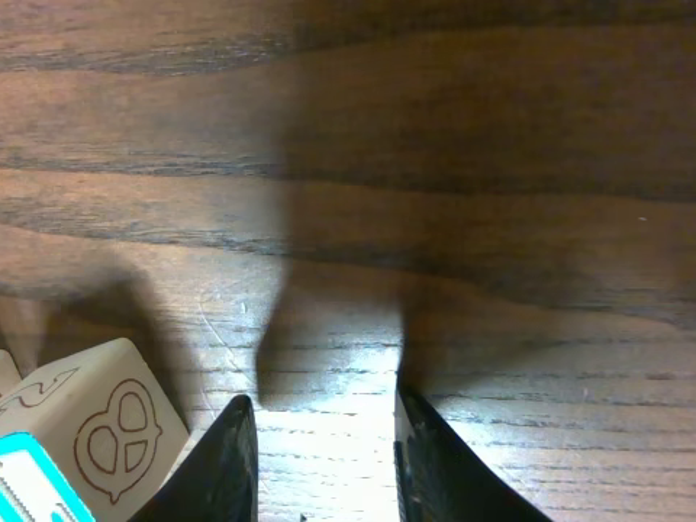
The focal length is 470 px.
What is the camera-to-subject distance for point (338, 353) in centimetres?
9.5

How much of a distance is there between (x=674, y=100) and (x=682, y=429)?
0.196 feet

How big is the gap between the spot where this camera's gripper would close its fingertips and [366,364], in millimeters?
18

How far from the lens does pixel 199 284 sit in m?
0.093

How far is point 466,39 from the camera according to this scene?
72mm

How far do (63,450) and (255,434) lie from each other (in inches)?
1.51

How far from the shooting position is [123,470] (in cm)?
8.7

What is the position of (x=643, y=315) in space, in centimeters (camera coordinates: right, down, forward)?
(5.1, 0.9, 8.4)

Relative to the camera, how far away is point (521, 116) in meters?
0.075

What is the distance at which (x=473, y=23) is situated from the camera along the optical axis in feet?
0.234

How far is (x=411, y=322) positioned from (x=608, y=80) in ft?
0.165

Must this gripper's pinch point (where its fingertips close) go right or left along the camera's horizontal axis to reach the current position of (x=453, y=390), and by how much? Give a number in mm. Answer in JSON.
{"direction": "right", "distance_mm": 28}

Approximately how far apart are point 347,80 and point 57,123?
5.6 centimetres

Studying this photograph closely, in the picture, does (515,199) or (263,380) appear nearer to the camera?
(515,199)

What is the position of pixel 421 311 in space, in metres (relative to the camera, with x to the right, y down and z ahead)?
(0.013, 0.009, 0.089)

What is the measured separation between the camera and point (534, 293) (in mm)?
85

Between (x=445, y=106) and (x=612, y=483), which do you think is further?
(x=612, y=483)

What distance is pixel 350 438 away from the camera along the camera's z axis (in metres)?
0.103

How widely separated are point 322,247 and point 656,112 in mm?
56

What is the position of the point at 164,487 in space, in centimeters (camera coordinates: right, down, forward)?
(-2.5, 3.0, 6.1)

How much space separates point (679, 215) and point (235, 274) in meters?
0.076

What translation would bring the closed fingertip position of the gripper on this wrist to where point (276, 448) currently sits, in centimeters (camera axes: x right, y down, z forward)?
(-0.9, 0.9, 1.2)

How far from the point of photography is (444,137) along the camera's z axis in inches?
3.05
